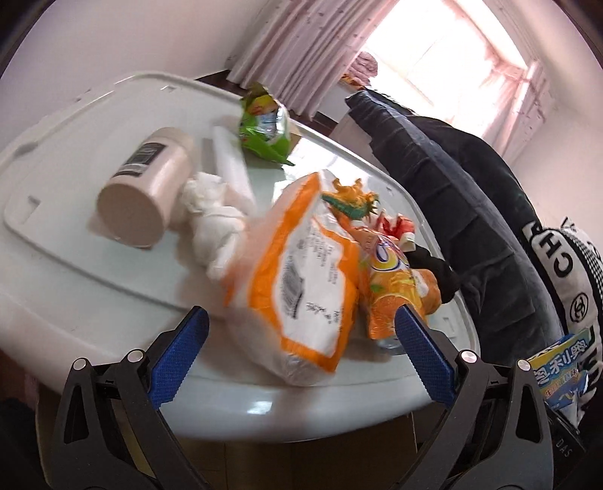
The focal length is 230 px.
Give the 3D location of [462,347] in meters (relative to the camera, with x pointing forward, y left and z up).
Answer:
(0.250, -0.224, -0.144)

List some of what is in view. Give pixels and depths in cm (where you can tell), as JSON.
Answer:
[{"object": "green wrapper", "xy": [264, 128], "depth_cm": 22.8}, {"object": "pale plastic bin lid", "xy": [75, 264]}, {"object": "blue packet", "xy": [562, 369]}, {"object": "orange snack bag", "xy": [396, 279], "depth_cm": 16.2}, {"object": "dark blue blanket", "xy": [471, 211], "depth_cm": 37.8}, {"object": "beige bottle", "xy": [147, 189], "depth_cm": 9.2}]

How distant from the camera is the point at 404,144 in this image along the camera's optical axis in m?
0.635

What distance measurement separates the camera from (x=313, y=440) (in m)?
0.109

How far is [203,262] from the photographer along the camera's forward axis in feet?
0.426

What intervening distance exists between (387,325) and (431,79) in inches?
116.53

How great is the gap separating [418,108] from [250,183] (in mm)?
2847

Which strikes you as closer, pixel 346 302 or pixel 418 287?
pixel 346 302

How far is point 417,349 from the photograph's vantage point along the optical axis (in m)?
0.083

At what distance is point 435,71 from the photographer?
5.783ft

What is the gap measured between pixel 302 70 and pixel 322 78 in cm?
16.8

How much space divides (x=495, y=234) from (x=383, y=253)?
1.045 ft

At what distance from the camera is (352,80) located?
5.218ft

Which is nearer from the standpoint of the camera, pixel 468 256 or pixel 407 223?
pixel 407 223

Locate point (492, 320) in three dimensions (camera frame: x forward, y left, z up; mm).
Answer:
(281, -319, -126)

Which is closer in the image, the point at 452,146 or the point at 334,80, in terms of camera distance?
the point at 452,146

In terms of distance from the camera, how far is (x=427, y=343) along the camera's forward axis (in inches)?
3.00

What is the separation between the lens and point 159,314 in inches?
4.06
